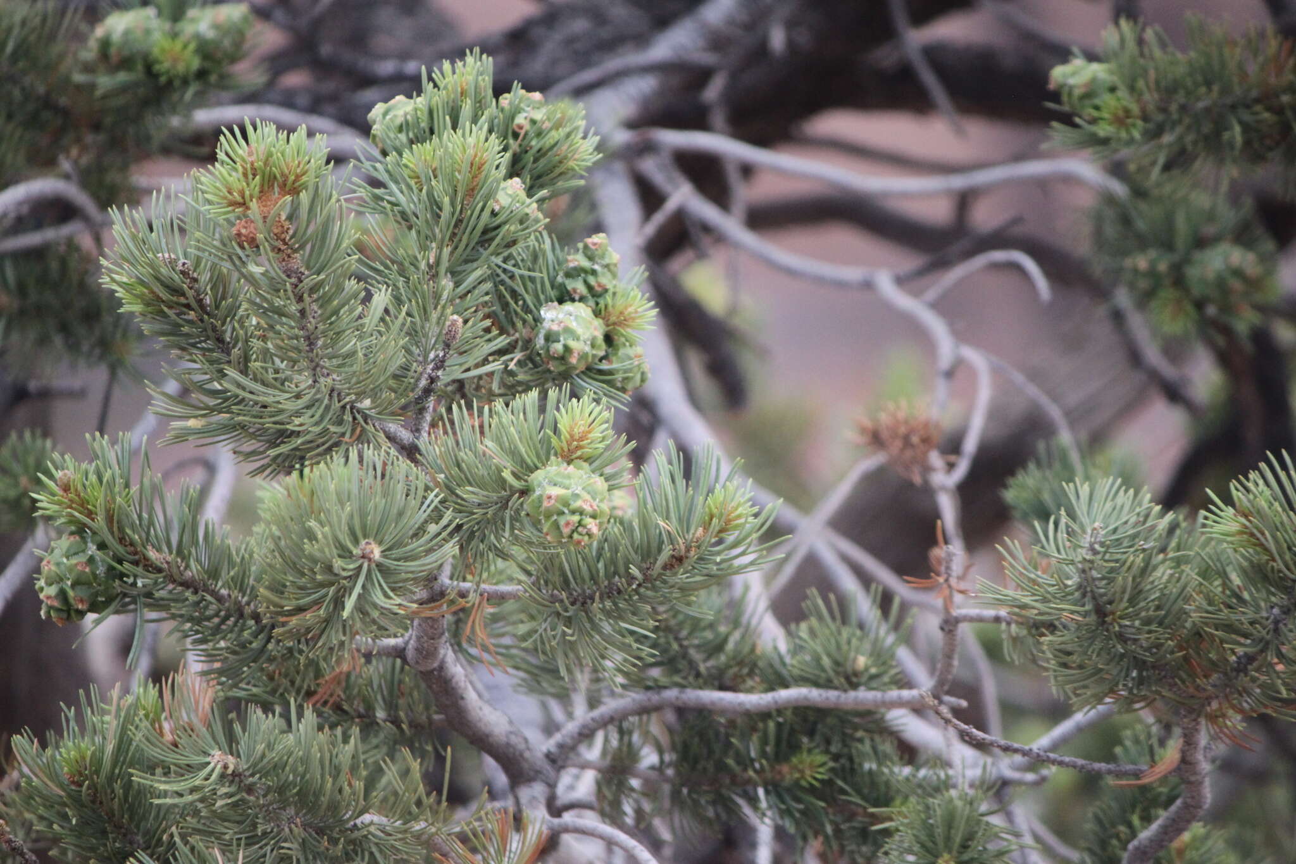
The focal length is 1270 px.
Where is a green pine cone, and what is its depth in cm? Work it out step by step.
Position in the image: (74, 580)
Endpoints: (74, 534), (74, 621)
Apparent span = 621 - 534 = 87 px
Physical span ≈ 3.7 cm
Depth = focal length × physical span / apparent span = 1270 × 3.7 / 87 = 54.0 cm
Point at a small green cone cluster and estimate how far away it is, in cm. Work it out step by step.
Position in the image: (607, 309)
Endpoints: (585, 238), (623, 392)
Apparent span = √((623 - 585)² + (392 - 238)²) = 159 px
Physical span ≈ 7.6 cm
Depth = focal length × physical span / apparent span = 1270 × 7.6 / 159 = 60.7 cm
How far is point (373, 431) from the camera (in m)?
0.568
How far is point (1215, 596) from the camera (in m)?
0.604
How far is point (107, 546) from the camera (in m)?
0.554
